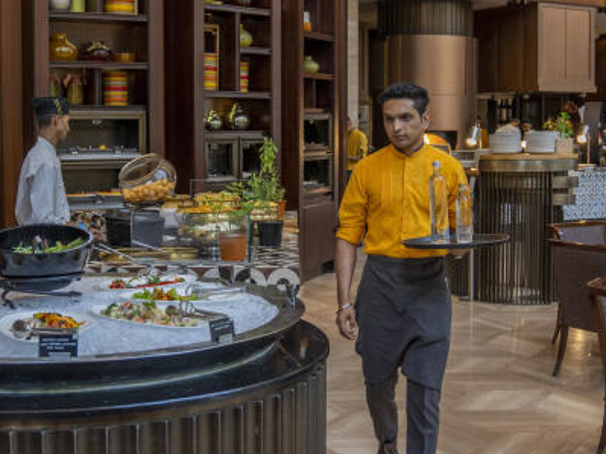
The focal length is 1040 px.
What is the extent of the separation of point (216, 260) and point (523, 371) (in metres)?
2.97

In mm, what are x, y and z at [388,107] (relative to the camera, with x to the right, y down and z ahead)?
(287, -403, 3472)

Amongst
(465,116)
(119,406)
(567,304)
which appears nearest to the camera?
(119,406)

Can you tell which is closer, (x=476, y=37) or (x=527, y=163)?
(x=527, y=163)

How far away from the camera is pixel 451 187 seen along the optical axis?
11.2 ft

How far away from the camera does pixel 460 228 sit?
3.07 meters

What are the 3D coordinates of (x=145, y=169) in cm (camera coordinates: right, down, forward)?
(-68, -25, 451)

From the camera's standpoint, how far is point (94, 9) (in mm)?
7559

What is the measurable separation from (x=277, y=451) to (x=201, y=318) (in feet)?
1.17

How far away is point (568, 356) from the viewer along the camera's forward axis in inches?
256

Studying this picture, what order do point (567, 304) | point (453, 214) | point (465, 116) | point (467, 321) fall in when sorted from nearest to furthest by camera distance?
1. point (453, 214)
2. point (567, 304)
3. point (467, 321)
4. point (465, 116)

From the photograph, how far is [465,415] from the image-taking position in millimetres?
5184

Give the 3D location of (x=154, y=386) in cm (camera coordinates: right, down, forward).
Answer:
(-32, 34, 226)

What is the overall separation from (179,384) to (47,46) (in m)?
5.37

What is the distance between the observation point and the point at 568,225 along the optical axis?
21.4 ft

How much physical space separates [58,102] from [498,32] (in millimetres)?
8394

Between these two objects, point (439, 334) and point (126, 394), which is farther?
point (439, 334)

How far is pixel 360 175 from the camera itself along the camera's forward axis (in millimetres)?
3639

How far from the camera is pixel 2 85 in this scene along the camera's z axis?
7.14 metres

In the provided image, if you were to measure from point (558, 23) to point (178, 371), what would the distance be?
426 inches

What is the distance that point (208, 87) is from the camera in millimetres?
8347

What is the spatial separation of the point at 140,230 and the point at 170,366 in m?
1.69

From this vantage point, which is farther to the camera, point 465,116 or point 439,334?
point 465,116
